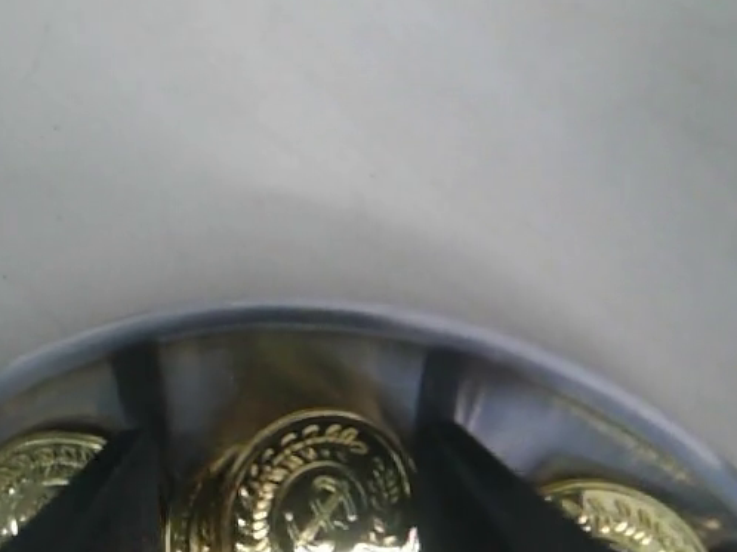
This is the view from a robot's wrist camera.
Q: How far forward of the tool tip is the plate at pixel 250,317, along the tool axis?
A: 1.2 centimetres or so.
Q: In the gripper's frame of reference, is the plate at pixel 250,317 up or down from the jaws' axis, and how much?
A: The gripper should go 2.5 centimetres up.
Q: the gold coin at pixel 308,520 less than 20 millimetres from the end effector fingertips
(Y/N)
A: Y
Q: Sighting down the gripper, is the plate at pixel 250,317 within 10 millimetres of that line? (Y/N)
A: N
